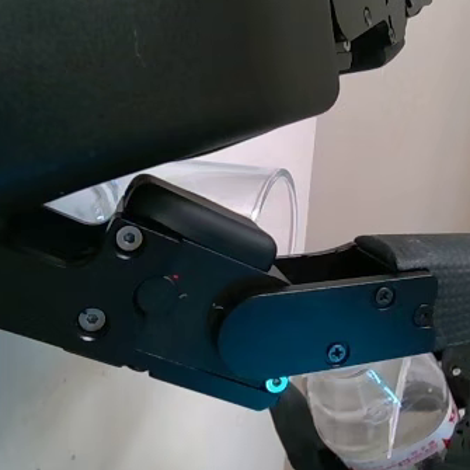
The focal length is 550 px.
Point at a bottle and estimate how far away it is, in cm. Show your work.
Pixel: (385, 414)
Edges: (344, 462), (442, 374)
Span in pixels = √((442 − 344)² + (462 − 374)²) = 132 px
Actual span ≈ 5.2 cm
Depth = focal length × actual span ÷ span in pixels = 550 × 5.2 ÷ 132 = 21.7 cm
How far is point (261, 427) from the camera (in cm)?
53.5
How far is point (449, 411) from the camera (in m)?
0.208
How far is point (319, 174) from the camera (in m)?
0.643
